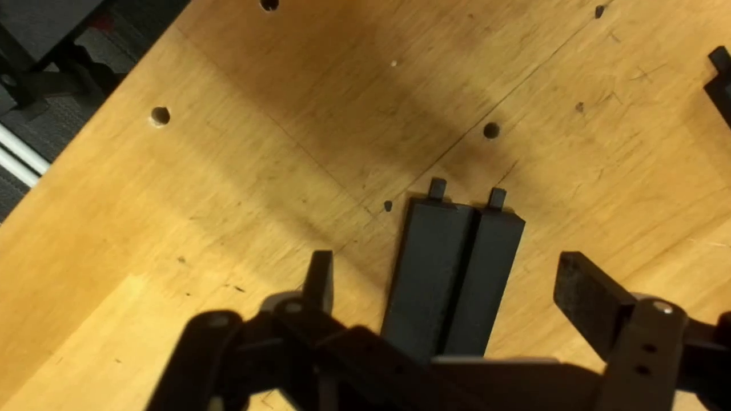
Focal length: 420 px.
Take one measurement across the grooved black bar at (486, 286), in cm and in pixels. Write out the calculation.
True size ≈ 2.6 cm
Endpoints: (463, 279), (503, 291)
Size in the image = √((503 − 463)² + (291 − 279)²) = 42 px
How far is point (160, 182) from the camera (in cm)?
23.0
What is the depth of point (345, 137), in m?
0.227
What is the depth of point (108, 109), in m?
0.216
